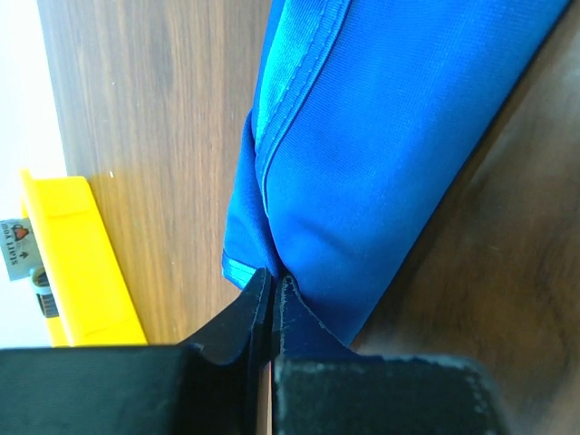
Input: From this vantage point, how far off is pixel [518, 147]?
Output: 0.083 m
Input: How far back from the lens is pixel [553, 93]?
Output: 0.076 m
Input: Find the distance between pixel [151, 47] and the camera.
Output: 0.212 m
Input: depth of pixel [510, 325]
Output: 0.093 m
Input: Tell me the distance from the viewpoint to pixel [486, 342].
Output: 0.099 m
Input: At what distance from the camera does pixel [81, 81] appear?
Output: 0.337 m
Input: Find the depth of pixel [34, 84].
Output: 0.453 m
